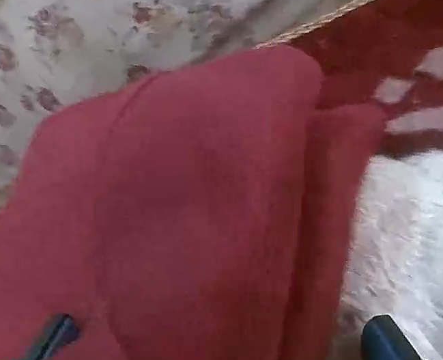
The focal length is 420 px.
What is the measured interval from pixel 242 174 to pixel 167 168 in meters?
0.029

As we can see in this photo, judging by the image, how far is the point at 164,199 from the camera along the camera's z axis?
0.138 meters

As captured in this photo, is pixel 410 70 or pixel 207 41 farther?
pixel 207 41

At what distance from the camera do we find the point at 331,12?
0.807 feet

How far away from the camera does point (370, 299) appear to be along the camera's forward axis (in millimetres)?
127

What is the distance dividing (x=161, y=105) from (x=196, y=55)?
138 millimetres

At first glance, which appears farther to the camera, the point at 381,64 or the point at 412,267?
the point at 381,64

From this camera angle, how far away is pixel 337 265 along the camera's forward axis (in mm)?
129

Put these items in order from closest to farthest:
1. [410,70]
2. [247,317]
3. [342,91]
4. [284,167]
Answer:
[247,317]
[284,167]
[410,70]
[342,91]

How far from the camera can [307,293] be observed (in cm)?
12.3

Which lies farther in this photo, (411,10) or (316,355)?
(411,10)

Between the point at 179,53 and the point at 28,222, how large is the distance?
0.533ft

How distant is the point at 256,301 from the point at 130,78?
242mm

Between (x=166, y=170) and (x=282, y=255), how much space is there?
5.0 cm

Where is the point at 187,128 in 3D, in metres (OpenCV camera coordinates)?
(-0.012, -0.018, 0.146)

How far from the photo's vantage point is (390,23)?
0.214 m

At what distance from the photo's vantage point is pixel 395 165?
15.3cm

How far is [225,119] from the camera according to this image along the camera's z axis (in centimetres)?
14.2

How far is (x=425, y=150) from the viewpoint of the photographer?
14.9 centimetres

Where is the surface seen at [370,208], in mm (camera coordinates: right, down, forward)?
(56, 10, 149)

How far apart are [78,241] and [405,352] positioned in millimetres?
119

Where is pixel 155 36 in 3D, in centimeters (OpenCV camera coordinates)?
(-4.6, -10.3, 28.3)

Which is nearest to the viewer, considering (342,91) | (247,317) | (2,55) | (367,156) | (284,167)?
(247,317)
